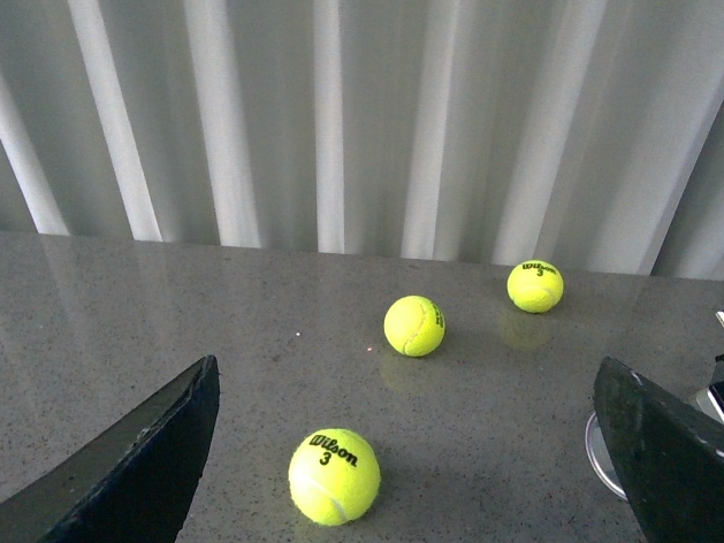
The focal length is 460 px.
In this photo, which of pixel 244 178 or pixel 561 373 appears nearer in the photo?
pixel 561 373

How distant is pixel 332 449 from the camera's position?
327 millimetres

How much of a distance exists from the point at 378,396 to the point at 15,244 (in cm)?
62.3

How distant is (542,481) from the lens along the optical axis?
38.2 cm

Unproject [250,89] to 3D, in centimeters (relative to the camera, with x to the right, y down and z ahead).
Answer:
(-14.7, -24.0, 60.7)

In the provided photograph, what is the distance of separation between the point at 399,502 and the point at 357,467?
0.065m

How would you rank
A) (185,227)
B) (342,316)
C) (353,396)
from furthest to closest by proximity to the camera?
(185,227) > (342,316) > (353,396)

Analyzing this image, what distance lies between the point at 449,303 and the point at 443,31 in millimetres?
337

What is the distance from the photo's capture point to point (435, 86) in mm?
588

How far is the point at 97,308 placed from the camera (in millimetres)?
565

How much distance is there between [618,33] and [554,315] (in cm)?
35.0

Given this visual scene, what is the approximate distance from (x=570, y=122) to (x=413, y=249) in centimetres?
27.6

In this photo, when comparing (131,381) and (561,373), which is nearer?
(131,381)

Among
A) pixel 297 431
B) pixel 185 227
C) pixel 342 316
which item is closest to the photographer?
pixel 297 431

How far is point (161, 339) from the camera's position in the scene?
520 millimetres

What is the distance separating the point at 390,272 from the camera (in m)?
0.682

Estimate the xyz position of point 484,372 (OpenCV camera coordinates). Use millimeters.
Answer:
(133, 110, 499)

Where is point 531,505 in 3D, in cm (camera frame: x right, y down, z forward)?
(13.6, 18.8, 36.2)

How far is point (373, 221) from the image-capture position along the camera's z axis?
711 millimetres

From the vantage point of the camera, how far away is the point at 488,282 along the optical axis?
671 mm

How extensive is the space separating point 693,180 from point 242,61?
2.095ft

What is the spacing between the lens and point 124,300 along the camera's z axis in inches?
22.95

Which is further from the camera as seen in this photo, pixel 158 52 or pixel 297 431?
pixel 158 52
